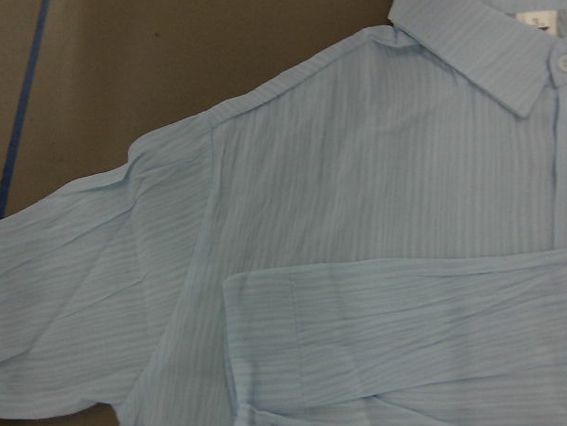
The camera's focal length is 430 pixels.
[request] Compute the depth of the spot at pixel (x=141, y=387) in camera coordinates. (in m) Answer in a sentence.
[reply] Relative to the camera, the spot at pixel (x=141, y=387) sits at a depth of 0.303 m.
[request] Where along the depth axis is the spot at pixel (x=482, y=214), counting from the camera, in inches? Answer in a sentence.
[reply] The spot at pixel (x=482, y=214) sits 11.1 in from the camera.
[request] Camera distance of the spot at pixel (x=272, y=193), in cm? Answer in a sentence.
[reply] In camera coordinates, the spot at pixel (x=272, y=193) has a depth of 31.4 cm.
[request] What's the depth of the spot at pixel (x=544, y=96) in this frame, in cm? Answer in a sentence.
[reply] From where the picture was taken, the spot at pixel (x=544, y=96) is about 28.9 cm away.
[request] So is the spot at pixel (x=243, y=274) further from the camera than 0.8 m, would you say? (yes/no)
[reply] no
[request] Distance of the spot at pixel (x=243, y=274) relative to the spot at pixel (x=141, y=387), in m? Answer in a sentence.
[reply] The spot at pixel (x=141, y=387) and the spot at pixel (x=243, y=274) are 0.106 m apart.
